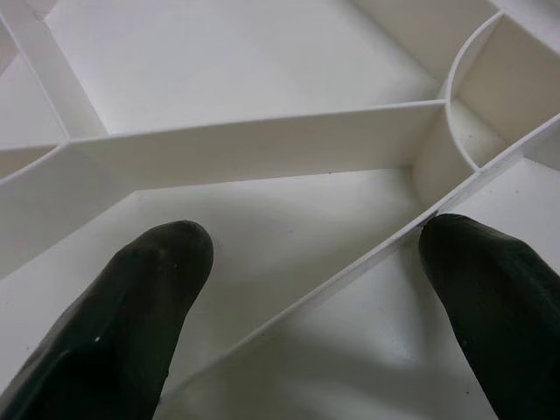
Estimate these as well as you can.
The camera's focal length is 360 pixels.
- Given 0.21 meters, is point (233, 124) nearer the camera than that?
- Yes.
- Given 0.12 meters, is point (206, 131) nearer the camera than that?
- Yes.
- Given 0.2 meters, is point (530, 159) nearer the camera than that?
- Yes.
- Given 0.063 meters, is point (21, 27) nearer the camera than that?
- No.
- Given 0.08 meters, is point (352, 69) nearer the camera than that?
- No.
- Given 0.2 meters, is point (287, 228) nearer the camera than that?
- Yes.
